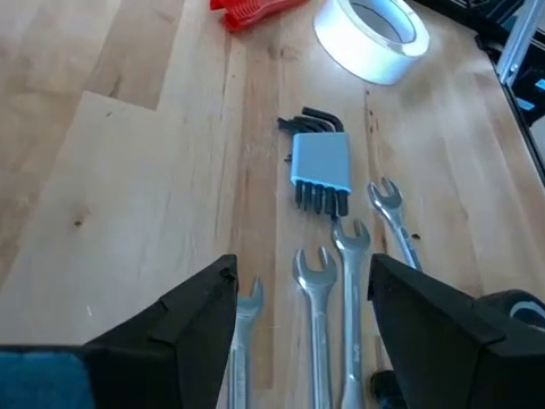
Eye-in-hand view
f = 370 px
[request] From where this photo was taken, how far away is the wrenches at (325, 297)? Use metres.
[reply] ~0.222 metres
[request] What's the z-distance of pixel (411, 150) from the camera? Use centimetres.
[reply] ~33.3 centimetres
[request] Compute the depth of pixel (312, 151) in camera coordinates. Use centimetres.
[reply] ~26.3 centimetres
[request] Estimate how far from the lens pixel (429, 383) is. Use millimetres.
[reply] ~74 millimetres
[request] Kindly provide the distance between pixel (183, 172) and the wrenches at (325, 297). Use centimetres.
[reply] ~11.6 centimetres
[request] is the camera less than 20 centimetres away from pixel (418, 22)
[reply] No
